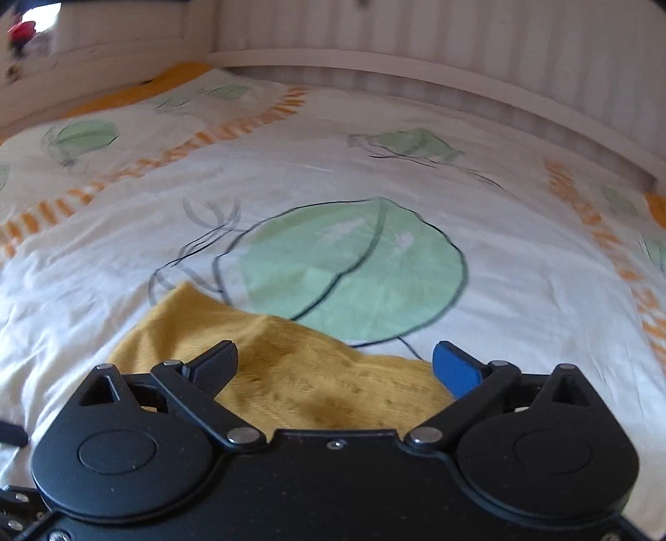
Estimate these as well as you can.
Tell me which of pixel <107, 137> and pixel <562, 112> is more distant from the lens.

pixel <562, 112>

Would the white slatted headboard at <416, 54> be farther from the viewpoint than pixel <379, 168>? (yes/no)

Yes

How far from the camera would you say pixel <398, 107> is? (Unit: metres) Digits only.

0.857

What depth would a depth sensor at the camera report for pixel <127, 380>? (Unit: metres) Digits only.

0.076

